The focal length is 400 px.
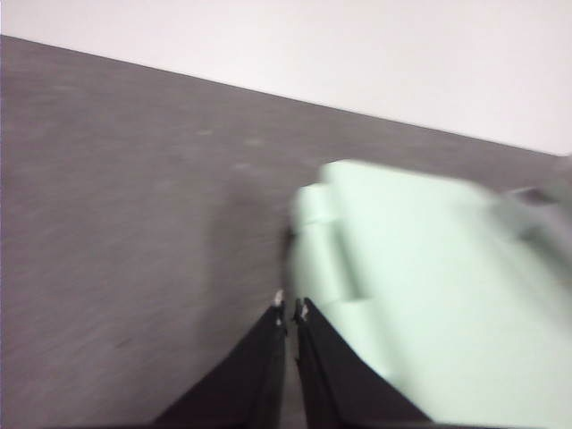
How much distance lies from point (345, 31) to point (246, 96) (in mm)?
189

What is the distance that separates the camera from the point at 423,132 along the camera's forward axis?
0.736 meters

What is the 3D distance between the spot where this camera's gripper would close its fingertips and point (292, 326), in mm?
194

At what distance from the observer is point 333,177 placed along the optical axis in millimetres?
337

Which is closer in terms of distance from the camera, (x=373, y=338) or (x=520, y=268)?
(x=373, y=338)

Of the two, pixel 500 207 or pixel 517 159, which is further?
pixel 517 159

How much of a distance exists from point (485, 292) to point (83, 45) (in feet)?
2.124

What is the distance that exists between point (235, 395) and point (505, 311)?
217 mm

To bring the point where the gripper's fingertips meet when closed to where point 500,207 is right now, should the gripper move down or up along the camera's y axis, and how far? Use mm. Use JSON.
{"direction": "up", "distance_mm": 35}

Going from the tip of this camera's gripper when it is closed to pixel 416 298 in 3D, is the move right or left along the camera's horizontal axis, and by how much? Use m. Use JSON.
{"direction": "right", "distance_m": 0.071}

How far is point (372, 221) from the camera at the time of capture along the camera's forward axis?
0.293 m

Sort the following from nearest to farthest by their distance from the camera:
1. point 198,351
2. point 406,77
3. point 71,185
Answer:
point 198,351 → point 71,185 → point 406,77

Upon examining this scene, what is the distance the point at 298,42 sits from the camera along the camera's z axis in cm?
65.3

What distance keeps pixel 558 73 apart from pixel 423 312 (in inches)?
28.57

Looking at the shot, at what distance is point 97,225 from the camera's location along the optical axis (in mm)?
344

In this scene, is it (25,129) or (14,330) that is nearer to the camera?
(14,330)

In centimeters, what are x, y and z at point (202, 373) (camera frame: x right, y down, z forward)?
(-5.8, 10.2, 26.3)

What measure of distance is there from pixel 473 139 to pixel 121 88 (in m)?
0.618

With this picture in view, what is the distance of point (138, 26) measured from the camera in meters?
0.612

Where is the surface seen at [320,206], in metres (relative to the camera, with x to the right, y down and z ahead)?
(0.021, -0.006, 0.310)

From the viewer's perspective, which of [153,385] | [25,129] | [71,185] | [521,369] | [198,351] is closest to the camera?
[521,369]

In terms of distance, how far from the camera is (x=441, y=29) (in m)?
0.667

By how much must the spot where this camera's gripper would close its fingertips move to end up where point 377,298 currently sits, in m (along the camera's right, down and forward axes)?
(0.048, 0.019, 0.111)

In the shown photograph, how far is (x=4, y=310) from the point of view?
0.865ft

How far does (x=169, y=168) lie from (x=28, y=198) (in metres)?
0.134

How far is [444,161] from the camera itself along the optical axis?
65.3cm

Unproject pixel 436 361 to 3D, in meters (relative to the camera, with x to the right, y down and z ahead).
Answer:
(0.071, 0.072, 0.201)
